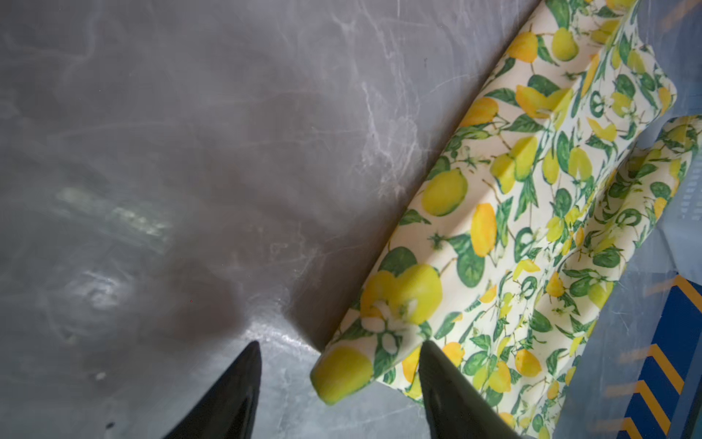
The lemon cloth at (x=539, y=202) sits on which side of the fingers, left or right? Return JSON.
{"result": "right"}
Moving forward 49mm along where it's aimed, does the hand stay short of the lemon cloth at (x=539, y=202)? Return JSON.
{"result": true}
